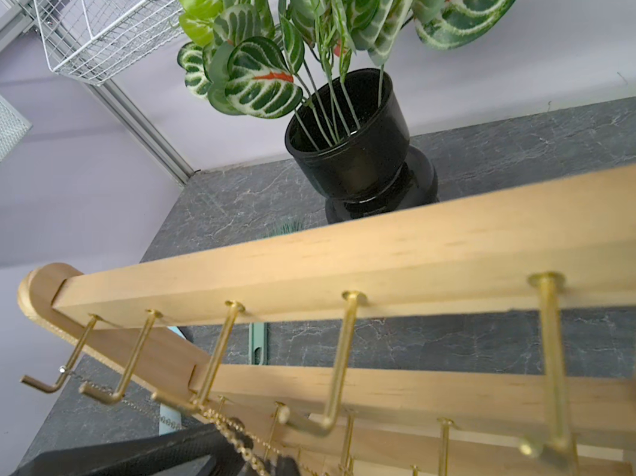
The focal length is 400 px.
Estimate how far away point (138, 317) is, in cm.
15.5
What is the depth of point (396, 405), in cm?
16.3
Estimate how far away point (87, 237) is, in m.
0.747
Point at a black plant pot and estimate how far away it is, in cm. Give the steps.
Pixel: (373, 174)
Opposite edges: (307, 177), (406, 130)
Span in pixels = sqrt((406 - 307)^2 + (177 - 130)^2) = 110 px
Real span: about 8.0 cm
Depth = focal length * real span / span in pixels = 400 * 8.0 / 110 = 29.1 cm
